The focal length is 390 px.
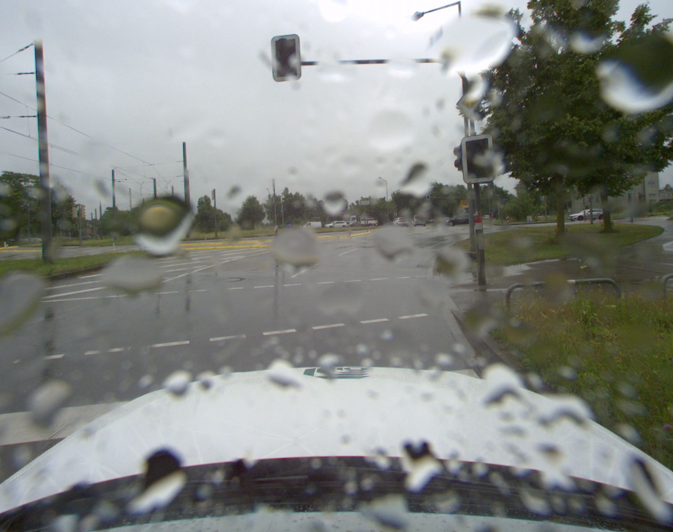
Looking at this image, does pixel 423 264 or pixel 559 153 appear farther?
pixel 559 153

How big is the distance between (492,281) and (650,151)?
1836cm

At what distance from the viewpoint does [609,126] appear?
1368cm

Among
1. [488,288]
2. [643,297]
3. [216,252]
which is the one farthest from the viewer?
[216,252]

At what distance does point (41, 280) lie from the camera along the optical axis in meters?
10.0

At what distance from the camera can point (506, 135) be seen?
15.8 m

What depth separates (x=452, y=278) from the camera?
955 cm

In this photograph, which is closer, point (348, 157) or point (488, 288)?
point (488, 288)

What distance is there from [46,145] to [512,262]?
16.9m

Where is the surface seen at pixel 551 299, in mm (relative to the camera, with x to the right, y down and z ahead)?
(2768, 396, 5176)

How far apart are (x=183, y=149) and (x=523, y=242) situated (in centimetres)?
2864

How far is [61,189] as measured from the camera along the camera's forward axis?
7107cm

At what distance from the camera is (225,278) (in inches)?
400

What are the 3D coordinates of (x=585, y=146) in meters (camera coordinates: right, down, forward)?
(8.92, -4.28, 13.75)

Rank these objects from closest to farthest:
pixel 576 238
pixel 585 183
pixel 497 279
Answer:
pixel 497 279 → pixel 576 238 → pixel 585 183

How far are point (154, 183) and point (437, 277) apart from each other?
14835 mm

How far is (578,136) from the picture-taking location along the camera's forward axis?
13.8 m

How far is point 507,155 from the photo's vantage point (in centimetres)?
1493

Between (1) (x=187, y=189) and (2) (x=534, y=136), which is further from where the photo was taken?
(1) (x=187, y=189)

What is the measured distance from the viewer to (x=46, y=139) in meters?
14.0

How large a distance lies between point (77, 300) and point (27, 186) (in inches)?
3506

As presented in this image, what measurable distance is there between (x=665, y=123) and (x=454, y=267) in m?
18.5

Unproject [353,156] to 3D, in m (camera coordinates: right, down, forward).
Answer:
(1.98, -12.65, 44.11)
